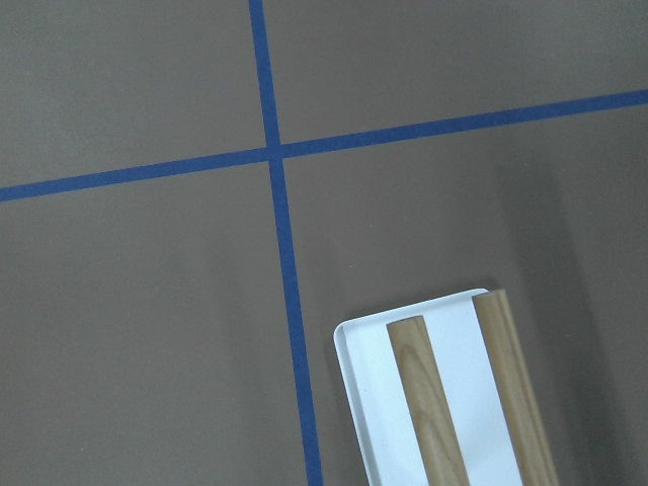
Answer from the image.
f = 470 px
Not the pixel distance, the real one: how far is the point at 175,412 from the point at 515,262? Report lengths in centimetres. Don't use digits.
Twenty-four centimetres

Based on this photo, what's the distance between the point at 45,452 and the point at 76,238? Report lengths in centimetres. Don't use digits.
Fourteen centimetres

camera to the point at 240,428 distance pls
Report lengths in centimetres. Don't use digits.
Thirty centimetres

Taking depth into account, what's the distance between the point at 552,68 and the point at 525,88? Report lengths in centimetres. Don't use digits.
Two centimetres

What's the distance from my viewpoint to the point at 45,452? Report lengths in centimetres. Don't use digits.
Thirty-one centimetres

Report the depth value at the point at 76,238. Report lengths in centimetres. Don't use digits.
Thirty-three centimetres

